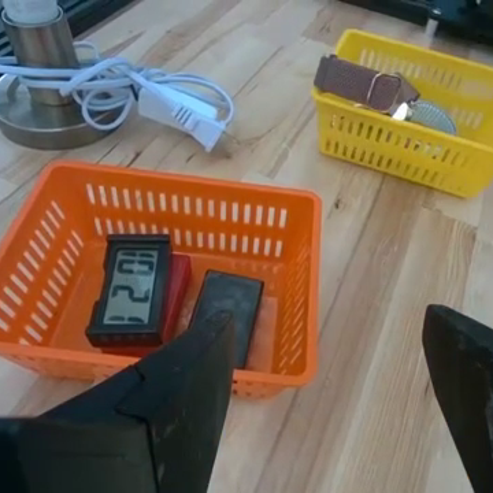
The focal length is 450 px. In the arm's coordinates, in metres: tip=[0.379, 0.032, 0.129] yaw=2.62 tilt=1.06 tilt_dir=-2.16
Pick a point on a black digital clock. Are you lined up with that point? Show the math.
Black digital clock: at (129, 307)
Going straight down, the gripper lands at: (286, 477)
Offset right in the picture ≈ -0.084 m
Offset up in the picture ≈ 0.068 m
Picture right, in the arm's axes = (cos(yaw), sin(yaw)) = (cos(2.62), sin(2.62)) = (-0.867, 0.498)
Picture up, in the arm's axes = (-sin(yaw), cos(yaw)) = (-0.498, -0.867)
Move = offset right × picture right + offset up × picture up = -0.084 × (-0.867, 0.498) + 0.068 × (-0.498, -0.867) = (0.039, -0.101) m
New position = tip + move = (0.379, 0.032) + (0.039, -0.101) = (0.418, -0.069) m
Length of the move = √(0.039² + (-0.101)²) = 0.108 m
Lined up (within 0.02 m)? 0.108 ≥ 0.02, so no
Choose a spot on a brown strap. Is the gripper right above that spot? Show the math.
Brown strap: at (378, 89)
Going straight down, the gripper lands at: (286, 477)
Offset right in the picture ≈ 0.054 m
Offset up in the picture ≈ 0.227 m
Picture right, in the arm's axes = (cos(yaw), sin(yaw)) = (cos(2.62), sin(2.62)) = (-0.867, 0.498)
Picture up, in the arm's axes = (-sin(yaw), cos(yaw)) = (-0.498, -0.867)
Move = offset right × picture right + offset up × picture up = 0.054 × (-0.867, 0.498) + 0.227 × (-0.498, -0.867) = (-0.160, -0.170) m
New position = tip + move = (0.379, 0.032) + (-0.160, -0.170) = (0.219, -0.138) m
Length of the move = √((-0.160)² + (-0.170)²) = 0.233 m
Lined up (within 0.02 m)? 0.233 ≥ 0.02, so no
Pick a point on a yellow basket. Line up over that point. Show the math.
Yellow basket: at (453, 163)
Going straight down, the gripper lands at: (286, 477)
Offset right in the picture ≈ 0.114 m
Offset up in the picture ≈ 0.198 m
Picture right, in the arm's axes = (cos(yaw), sin(yaw)) = (cos(2.62), sin(2.62)) = (-0.867, 0.498)
Picture up, in the arm's axes = (-sin(yaw), cos(yaw)) = (-0.498, -0.867)
Move = offset right × picture right + offset up × picture up = 0.114 × (-0.867, 0.498) + 0.198 × (-0.498, -0.867) = (-0.197, -0.115) m
New position = tip + move = (0.379, 0.032) + (-0.197, -0.115) = (0.182, -0.083) m
Length of the move = √((-0.197)² + (-0.115)²) = 0.228 m
Already lined up (within 0.02 m)? 0.228 ≥ 0.02, so no
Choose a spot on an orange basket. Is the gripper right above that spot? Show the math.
Orange basket: at (244, 226)
Going straight down, the gripper lands at: (286, 477)
Offset right in the picture ≈ -0.030 m
Offset up in the picture ≈ 0.129 m
Picture right, in the arm's axes = (cos(yaw), sin(yaw)) = (cos(2.62), sin(2.62)) = (-0.867, 0.498)
Picture up, in the arm's axes = (-sin(yaw), cos(yaw)) = (-0.498, -0.867)
Move = offset right × picture right + offset up × picture up = -0.030 × (-0.867, 0.498) + 0.129 × (-0.498, -0.867) = (-0.038, -0.127) m
New position = tip + move = (0.379, 0.032) + (-0.038, -0.127) = (0.341, -0.095) m
Length of the move = √((-0.038)² + (-0.127)²) = 0.133 m
Lined up (within 0.02 m)? 0.133 ≥ 0.02, so no
